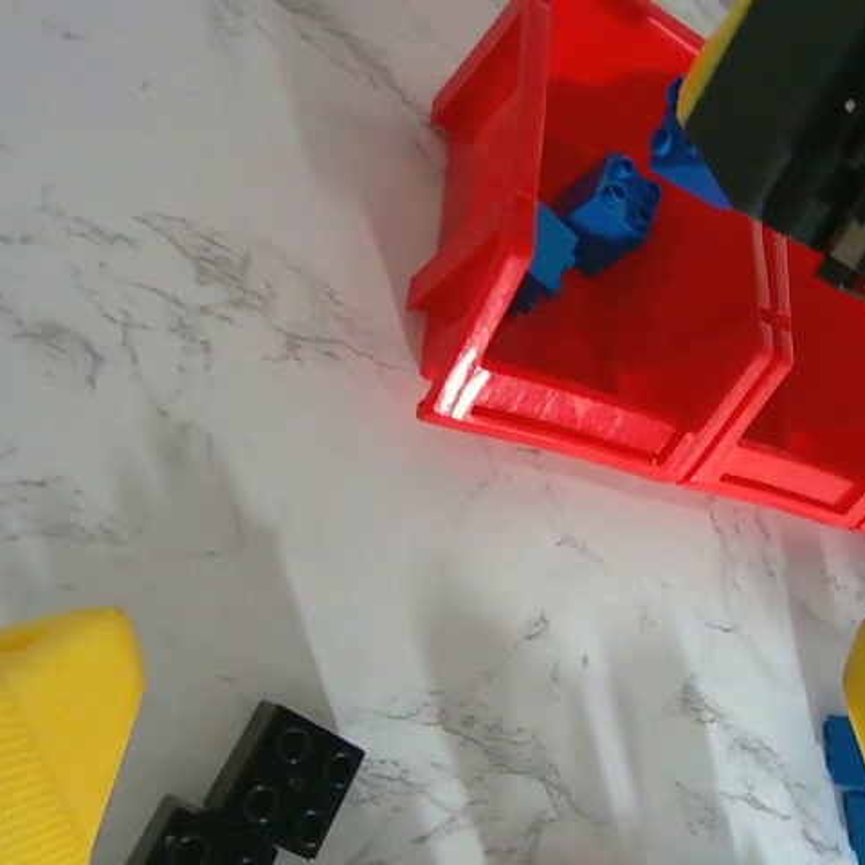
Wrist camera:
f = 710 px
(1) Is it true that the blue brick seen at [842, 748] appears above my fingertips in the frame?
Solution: No.
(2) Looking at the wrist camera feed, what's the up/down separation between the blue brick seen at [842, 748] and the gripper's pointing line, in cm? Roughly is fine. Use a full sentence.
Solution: Relative to where the jaws point in the wrist view, the blue brick seen at [842, 748] is 23 centimetres down.
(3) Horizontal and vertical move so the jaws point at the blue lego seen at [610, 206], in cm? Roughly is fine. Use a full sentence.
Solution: Aiming the tool tip at the blue lego seen at [610, 206] without moving forward requires 5 centimetres to the right and 1 centimetre up.
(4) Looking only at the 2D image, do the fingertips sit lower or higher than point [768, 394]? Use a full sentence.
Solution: In the 2D image, the fingertips appear lower than point [768, 394].
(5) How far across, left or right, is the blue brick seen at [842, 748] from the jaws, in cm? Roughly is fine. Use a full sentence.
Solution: Laterally, the blue brick seen at [842, 748] lies away from the gripper tips by 17 centimetres to the right.
